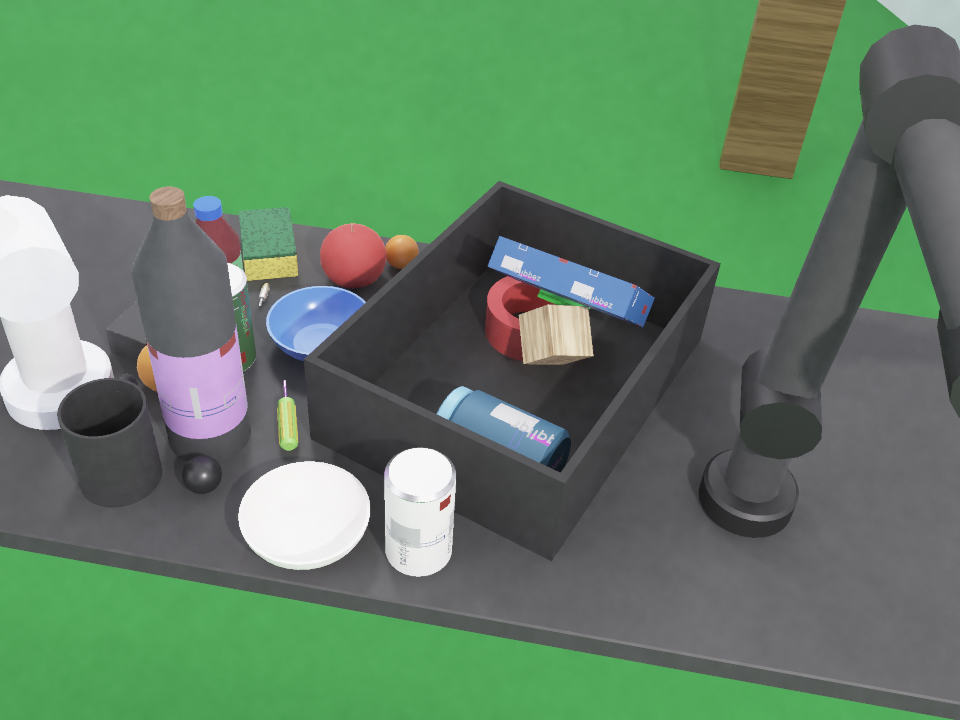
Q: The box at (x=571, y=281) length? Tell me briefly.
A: In real life, the box at (x=571, y=281) is about 18.4 cm long.
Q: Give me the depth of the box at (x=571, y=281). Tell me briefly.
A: The z-distance from the camera to the box at (x=571, y=281) is 111.3 cm.
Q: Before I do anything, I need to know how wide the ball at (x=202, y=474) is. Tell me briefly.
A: The width of the ball at (x=202, y=474) is 3.8 cm.
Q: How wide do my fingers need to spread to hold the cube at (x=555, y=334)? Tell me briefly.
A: The width across the cube at (x=555, y=334) works out to 7.8 cm.
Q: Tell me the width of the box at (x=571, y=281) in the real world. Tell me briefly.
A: The span of the box at (x=571, y=281) from edge to edge is 3.8 cm.
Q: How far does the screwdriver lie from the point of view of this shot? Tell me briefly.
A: The screwdriver appears at a camera distance of 112.9 cm.
